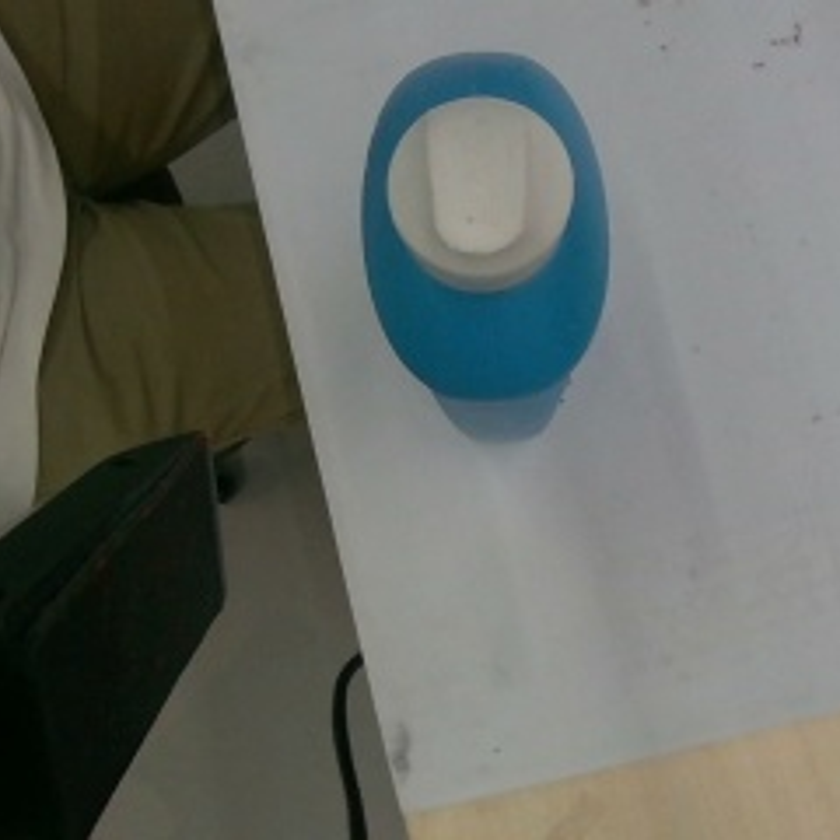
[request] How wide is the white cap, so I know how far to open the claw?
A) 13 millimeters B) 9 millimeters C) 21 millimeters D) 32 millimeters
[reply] D) 32 millimeters
